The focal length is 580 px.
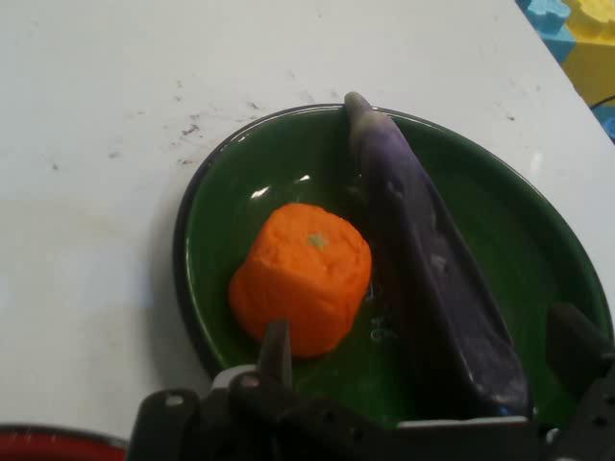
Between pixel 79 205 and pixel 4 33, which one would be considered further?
pixel 4 33

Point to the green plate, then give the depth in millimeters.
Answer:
(231, 211), 303 millimeters

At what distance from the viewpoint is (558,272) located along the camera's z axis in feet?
1.07

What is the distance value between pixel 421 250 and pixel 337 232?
49 mm

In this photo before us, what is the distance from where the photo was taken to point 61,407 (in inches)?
9.23

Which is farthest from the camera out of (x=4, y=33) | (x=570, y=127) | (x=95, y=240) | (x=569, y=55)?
(x=569, y=55)

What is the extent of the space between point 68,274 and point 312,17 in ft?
0.95

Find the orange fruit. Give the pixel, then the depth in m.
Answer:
[303, 279], 0.243 m

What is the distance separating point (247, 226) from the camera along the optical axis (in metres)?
0.31

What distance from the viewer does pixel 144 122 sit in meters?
0.34

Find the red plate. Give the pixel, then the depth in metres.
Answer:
(58, 447), 0.192 metres

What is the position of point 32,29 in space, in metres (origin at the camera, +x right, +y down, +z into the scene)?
(-0.171, -0.125, 0.363)

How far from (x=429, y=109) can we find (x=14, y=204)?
0.28 metres

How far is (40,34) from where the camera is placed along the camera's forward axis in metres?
0.36

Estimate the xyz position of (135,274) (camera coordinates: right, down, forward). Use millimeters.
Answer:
(-83, 21, 280)

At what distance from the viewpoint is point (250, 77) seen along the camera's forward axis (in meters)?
0.39

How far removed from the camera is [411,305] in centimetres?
28.1

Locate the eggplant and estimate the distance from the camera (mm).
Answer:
[432, 279], 277 mm

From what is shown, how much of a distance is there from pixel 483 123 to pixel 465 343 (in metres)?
0.23

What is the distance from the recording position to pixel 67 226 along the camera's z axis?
285 mm

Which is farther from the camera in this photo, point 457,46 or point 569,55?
point 569,55
